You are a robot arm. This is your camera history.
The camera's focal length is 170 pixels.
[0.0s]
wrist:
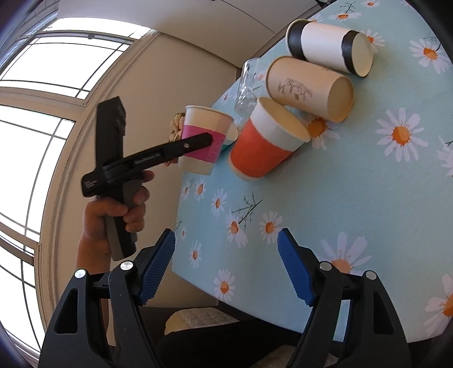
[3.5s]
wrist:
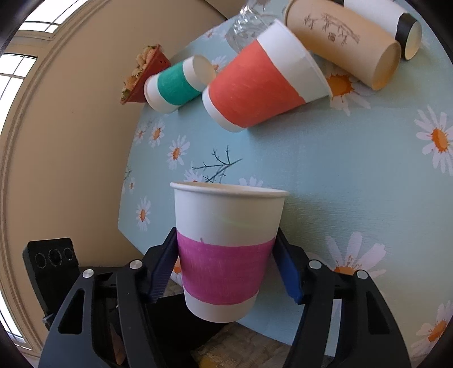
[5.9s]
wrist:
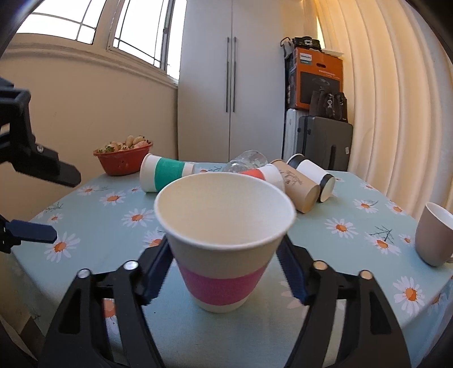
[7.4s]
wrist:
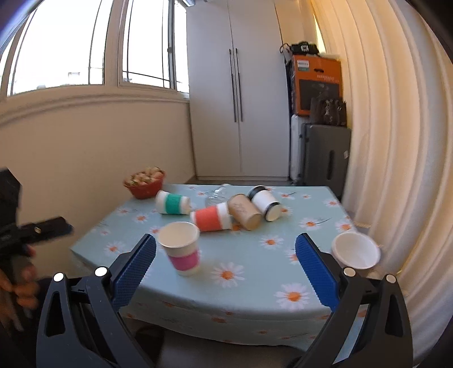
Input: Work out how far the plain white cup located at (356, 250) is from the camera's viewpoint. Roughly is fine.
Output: ~25 centimetres
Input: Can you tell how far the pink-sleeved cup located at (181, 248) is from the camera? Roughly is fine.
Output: ~27 centimetres
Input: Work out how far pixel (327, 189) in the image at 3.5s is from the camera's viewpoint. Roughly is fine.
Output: ~11 centimetres
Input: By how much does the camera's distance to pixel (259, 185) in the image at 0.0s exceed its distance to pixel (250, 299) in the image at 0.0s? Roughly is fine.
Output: ~5 centimetres
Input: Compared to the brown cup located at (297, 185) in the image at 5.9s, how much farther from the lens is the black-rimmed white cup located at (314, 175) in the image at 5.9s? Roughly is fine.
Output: ~4 centimetres
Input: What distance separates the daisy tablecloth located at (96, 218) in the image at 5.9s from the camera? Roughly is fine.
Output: ~22 centimetres
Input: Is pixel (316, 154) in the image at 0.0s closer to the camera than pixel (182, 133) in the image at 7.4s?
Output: Yep
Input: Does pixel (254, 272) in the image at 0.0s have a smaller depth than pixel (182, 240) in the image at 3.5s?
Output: Nope
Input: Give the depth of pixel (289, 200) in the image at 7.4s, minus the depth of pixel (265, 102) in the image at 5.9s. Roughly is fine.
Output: -87 centimetres
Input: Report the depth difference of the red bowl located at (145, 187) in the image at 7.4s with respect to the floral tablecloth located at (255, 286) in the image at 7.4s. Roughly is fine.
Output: ~33 centimetres
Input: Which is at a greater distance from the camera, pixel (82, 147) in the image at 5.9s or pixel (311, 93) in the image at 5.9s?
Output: Pixel (311, 93) in the image at 5.9s
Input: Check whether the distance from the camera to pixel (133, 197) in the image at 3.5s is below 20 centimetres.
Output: Nope
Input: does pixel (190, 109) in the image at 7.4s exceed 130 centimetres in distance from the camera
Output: Yep
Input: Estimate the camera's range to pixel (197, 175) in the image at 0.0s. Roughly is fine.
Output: ~46 centimetres
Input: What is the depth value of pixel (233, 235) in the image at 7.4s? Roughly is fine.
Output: ~42 centimetres
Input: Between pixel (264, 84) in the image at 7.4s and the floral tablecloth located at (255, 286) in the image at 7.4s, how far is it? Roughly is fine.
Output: ~168 centimetres
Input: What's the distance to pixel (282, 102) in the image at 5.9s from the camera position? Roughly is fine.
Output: ~140 centimetres
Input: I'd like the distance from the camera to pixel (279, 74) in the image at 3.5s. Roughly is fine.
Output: ~9 centimetres
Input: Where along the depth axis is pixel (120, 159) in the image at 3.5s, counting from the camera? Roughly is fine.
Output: ~61 centimetres
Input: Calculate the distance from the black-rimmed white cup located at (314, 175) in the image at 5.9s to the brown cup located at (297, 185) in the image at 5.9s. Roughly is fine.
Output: ~7 centimetres
